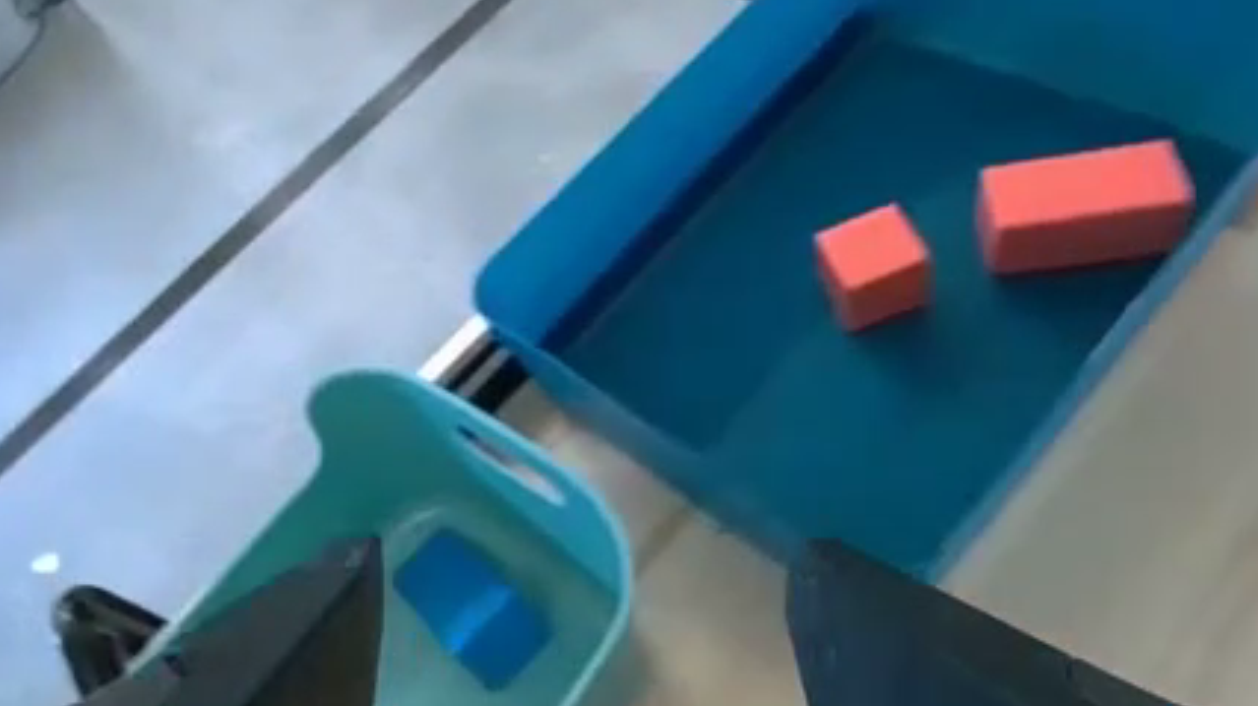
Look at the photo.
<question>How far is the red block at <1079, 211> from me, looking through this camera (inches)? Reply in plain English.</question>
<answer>The red block at <1079, 211> appears at a camera distance of 12.9 in.</answer>
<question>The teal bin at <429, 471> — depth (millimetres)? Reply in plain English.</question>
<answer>From the viewpoint of this photo, the teal bin at <429, 471> is 365 mm away.</answer>
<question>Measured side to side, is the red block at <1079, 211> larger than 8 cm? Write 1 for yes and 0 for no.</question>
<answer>0</answer>
